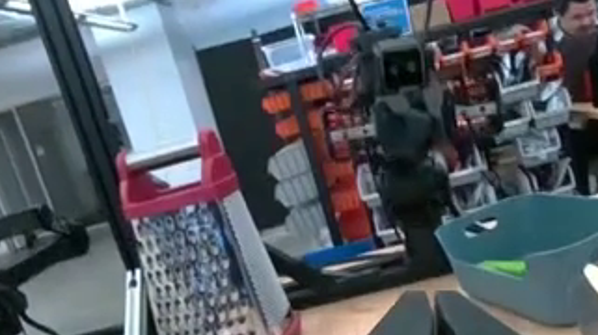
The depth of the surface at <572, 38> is 222.9 centimetres.
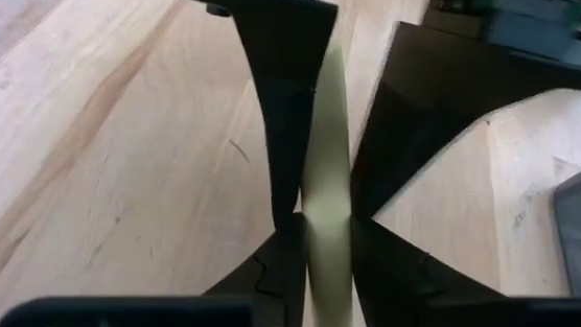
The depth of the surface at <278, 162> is 10.0 centimetres.
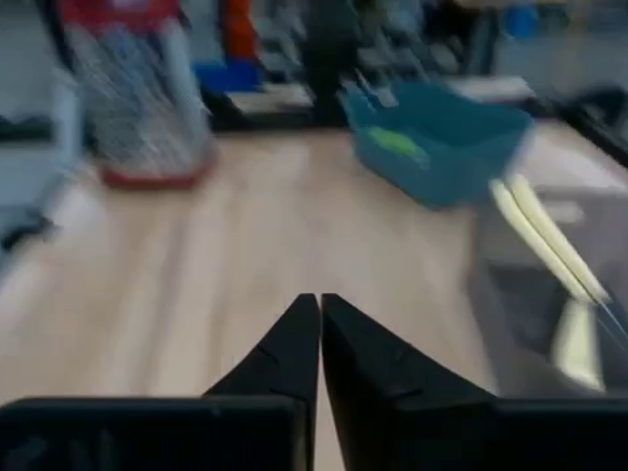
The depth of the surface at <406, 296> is 38.8 centimetres.
